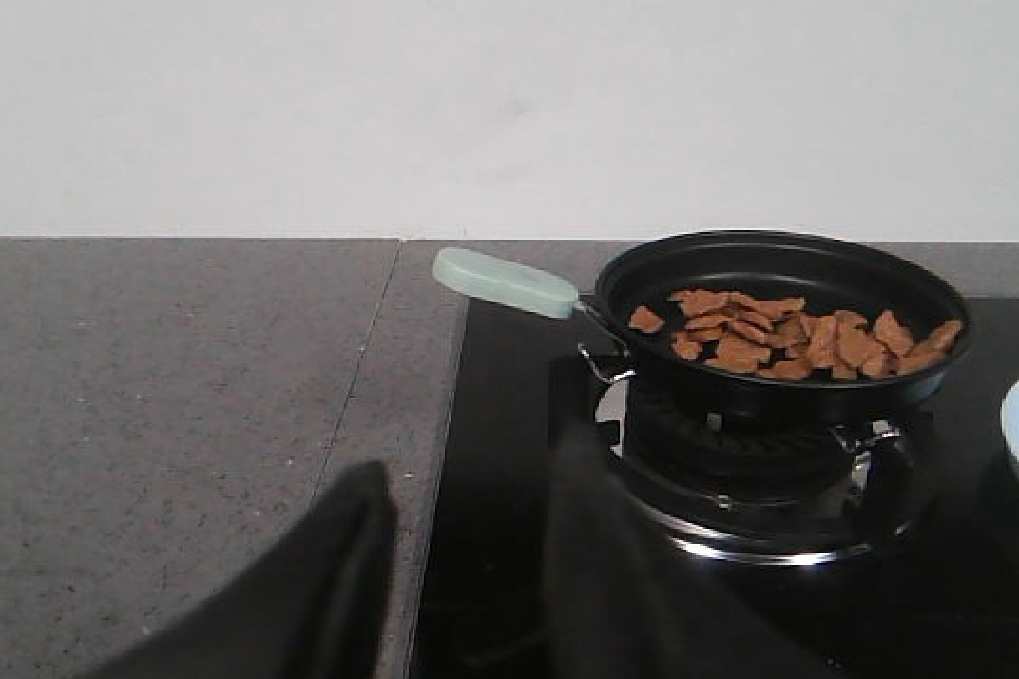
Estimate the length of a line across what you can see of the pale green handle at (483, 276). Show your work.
Actual size ≈ 6.4 cm
Endpoints: (433, 262), (576, 303)
Size in pixels = sqrt((576 - 433)^2 + (303 - 262)^2) = 149 px
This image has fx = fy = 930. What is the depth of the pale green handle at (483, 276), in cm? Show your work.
Distance = focal length * actual size / size in pixels = 930 * 6.4 / 149 = 39.9 cm
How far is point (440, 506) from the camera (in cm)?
44.1
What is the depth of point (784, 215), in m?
0.708
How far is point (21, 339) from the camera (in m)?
0.596
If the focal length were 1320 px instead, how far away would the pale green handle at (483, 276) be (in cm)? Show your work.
Distance = focal length * actual size / size in pixels = 1320 * 6.4 / 149 = 56.7 cm
